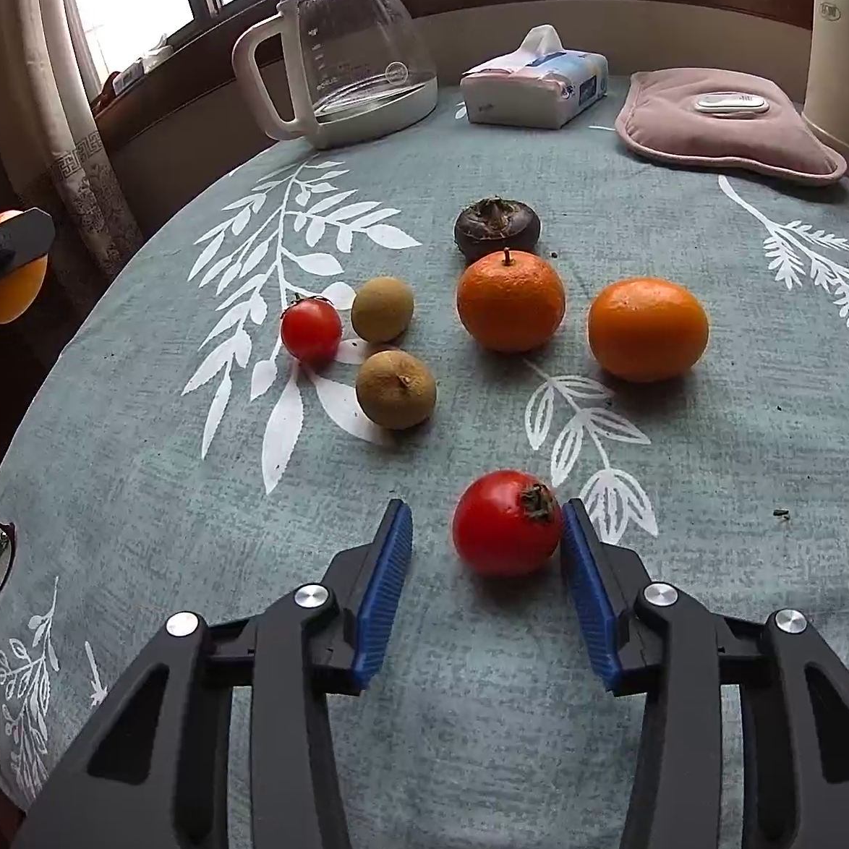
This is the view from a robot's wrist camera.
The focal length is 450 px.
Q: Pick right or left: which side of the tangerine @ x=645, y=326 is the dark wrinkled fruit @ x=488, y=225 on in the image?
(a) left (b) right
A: a
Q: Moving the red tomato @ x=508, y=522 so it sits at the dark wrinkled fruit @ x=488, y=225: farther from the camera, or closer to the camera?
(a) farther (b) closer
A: a
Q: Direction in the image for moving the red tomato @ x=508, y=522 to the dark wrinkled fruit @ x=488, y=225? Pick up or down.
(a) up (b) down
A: a
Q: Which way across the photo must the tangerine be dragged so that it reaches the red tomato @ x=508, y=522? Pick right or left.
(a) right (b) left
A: b
